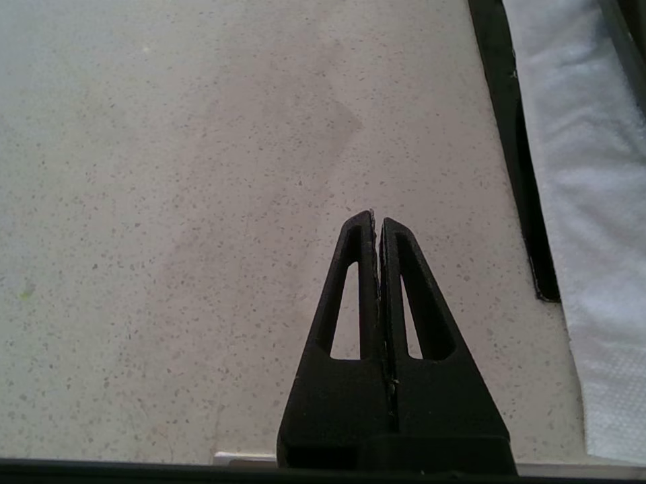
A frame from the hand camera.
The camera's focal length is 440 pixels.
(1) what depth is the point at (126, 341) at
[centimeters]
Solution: Approximately 25.7 centimeters
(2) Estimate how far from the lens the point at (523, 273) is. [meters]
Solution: Approximately 0.277 meters
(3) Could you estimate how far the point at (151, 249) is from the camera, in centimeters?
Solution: Approximately 28.9 centimeters
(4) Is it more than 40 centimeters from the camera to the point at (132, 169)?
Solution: Nope
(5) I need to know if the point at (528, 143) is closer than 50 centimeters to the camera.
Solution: Yep
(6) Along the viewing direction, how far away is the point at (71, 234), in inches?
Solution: Approximately 11.7 inches
